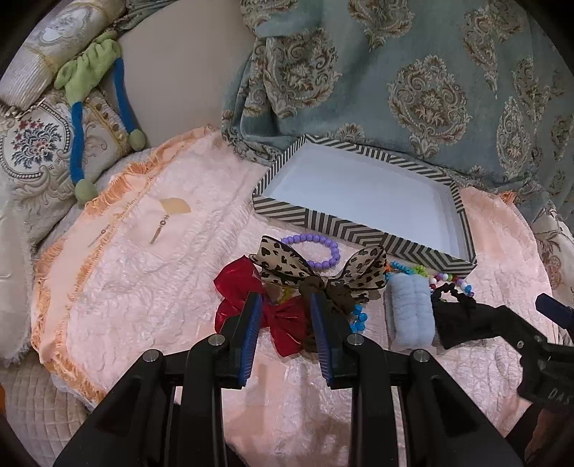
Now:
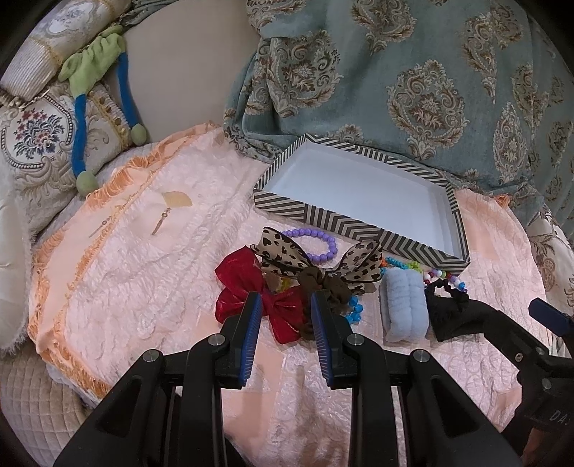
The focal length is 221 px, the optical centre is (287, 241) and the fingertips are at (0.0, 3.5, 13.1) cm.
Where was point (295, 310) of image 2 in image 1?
[296, 321]
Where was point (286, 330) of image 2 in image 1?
[288, 342]
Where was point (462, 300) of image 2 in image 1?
[470, 306]
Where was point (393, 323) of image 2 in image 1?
[398, 332]
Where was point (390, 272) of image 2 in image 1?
[395, 278]
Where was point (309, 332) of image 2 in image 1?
[312, 344]
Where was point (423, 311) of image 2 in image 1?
[429, 318]
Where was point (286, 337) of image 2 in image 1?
[288, 349]
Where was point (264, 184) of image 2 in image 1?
[263, 189]
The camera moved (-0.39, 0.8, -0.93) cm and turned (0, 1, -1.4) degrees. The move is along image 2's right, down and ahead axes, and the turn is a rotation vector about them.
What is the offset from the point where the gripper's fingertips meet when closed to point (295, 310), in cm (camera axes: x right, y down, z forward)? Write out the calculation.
In image 1: (296, 321)
Lens distortion: too large to triangulate
Estimated depth ≈ 19.3 cm
Right of the camera ≈ 0.7 cm
Down from the camera ≈ 6.3 cm
From the fingertips = (right, down, depth) - fingertips = (0.7, 6.3, 19.3) - (0.0, 3.5, 13.1) = (0.7, 2.8, 6.2) cm
Would closing now pinch that exact spot? no
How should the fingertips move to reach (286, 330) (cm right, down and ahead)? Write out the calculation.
In image 1: (288, 342)
Lens distortion: too large to triangulate
Estimated depth ≈ 18.6 cm
Right of the camera ≈ -0.1 cm
Down from the camera ≈ 8.0 cm
From the fingertips = (right, down, depth) - fingertips = (-0.1, 8.0, 18.6) - (0.0, 3.5, 13.1) = (-0.1, 4.5, 5.5) cm
Would closing now pinch that exact spot? no
